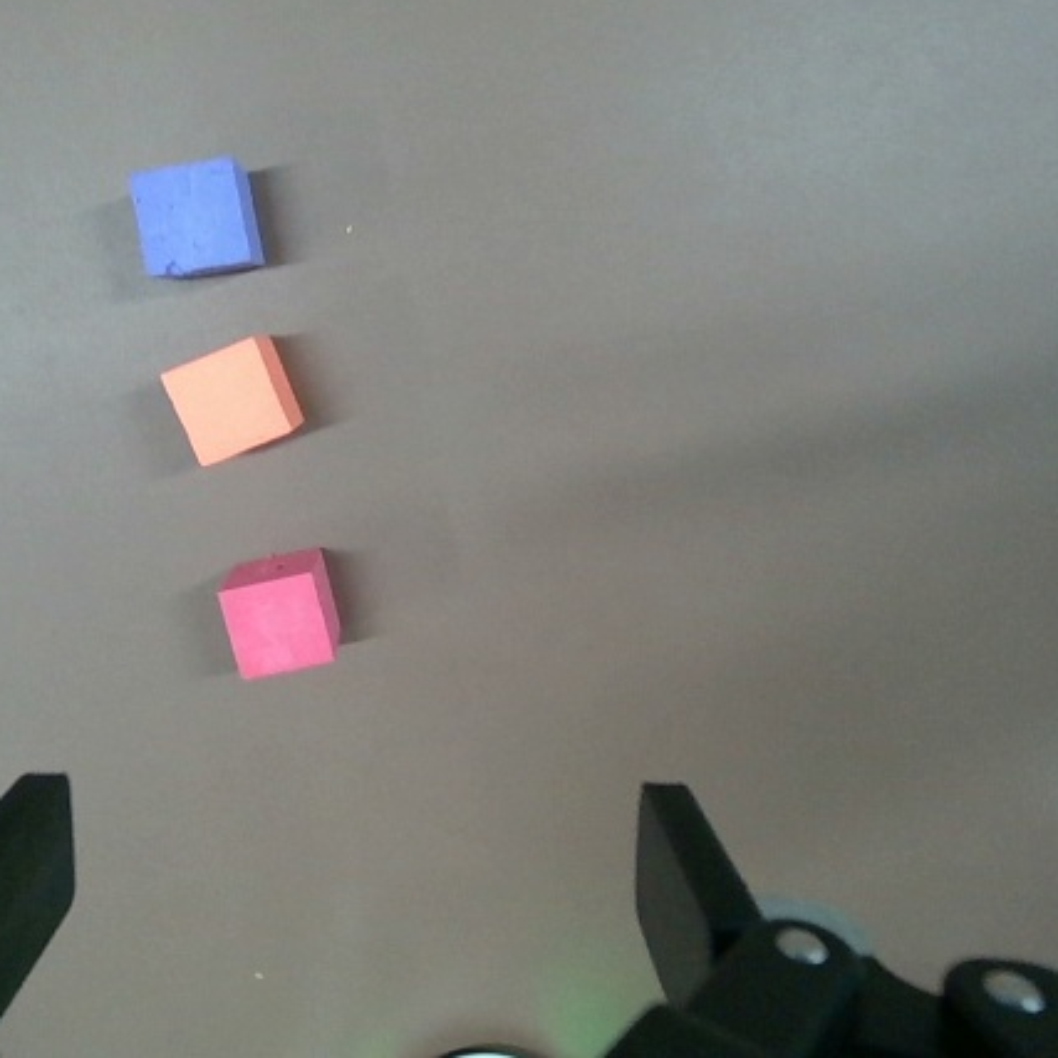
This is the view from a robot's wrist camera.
Q: Would pulling the pinkish-red cube seen at column 278, row 618 to the right bring it closer to the centre of the photo?
A: yes
Q: Does hugging the left side of the frame give more or less clearance from the purple-blue cube seen at column 196, row 216 than hugging the right side?
A: less
